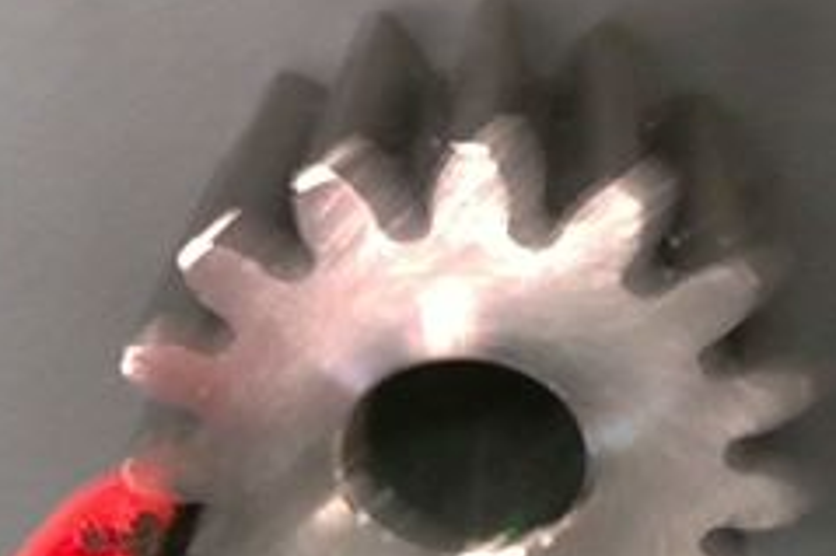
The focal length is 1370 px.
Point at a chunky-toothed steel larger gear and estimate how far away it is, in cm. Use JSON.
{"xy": [376, 274], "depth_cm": 8.5}
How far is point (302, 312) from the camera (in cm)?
8.6
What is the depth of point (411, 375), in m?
0.10
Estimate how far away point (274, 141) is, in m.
0.10
